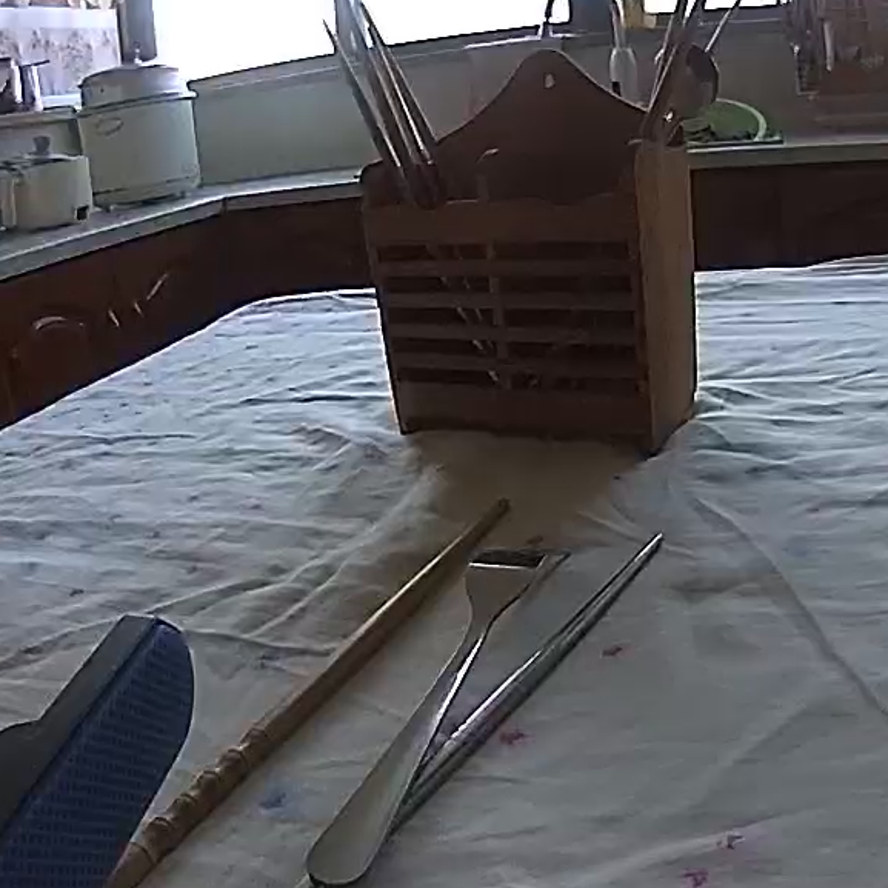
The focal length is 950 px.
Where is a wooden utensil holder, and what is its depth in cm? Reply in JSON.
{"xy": [539, 302], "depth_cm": 43.2}
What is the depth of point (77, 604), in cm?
31.1
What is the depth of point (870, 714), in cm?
22.6
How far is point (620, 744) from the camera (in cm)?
22.9
